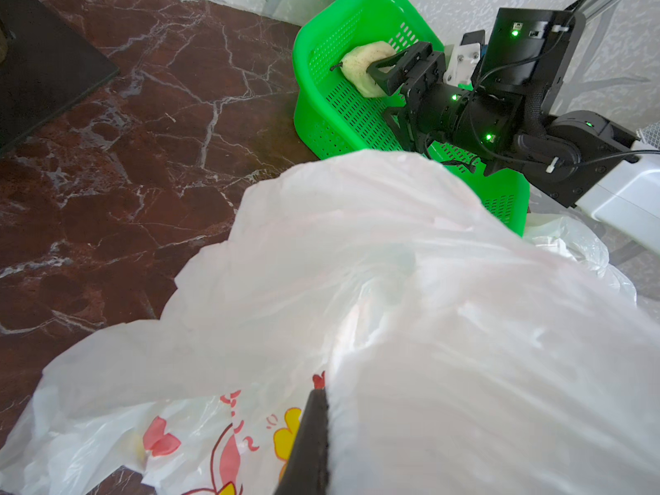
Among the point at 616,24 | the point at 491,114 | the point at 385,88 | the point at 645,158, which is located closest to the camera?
the point at 645,158

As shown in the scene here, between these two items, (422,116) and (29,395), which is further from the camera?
(422,116)

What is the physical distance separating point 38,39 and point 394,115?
1.285ft

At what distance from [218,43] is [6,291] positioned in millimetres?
317

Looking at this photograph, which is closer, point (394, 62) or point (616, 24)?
point (394, 62)

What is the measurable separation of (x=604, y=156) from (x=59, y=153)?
1.544ft

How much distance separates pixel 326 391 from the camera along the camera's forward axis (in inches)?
3.51

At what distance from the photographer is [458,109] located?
1.027 feet

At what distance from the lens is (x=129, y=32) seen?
293 millimetres

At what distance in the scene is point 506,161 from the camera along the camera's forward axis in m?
0.286

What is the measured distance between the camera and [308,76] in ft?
0.952

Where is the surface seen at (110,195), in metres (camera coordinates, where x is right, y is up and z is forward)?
(-0.200, 0.044, 0.252)

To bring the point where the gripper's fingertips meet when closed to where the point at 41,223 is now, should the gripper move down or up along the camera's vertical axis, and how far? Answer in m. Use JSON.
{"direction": "up", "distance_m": 0.068}

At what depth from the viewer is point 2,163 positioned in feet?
0.725

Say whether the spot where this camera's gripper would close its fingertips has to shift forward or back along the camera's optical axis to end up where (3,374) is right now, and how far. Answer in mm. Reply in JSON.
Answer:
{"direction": "forward", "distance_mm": 101}

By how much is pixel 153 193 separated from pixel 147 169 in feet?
0.077

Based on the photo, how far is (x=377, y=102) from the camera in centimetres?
45.7

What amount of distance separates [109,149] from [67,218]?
70 millimetres

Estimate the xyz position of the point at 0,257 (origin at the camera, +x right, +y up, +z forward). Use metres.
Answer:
(-0.249, -0.007, 0.209)

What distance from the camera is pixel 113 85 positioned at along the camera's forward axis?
0.899ft

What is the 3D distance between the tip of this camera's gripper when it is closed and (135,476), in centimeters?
22.7

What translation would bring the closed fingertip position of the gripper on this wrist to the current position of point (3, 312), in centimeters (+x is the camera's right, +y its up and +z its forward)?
(-24.0, 0.5, 10.7)

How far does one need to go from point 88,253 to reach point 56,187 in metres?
0.058

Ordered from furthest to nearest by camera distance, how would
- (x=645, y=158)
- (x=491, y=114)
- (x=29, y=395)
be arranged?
1. (x=491, y=114)
2. (x=645, y=158)
3. (x=29, y=395)

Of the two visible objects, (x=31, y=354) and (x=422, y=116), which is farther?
(x=422, y=116)

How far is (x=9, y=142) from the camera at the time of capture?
22.3cm

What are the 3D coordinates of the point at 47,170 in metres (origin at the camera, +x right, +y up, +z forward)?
(-0.239, 0.061, 0.234)
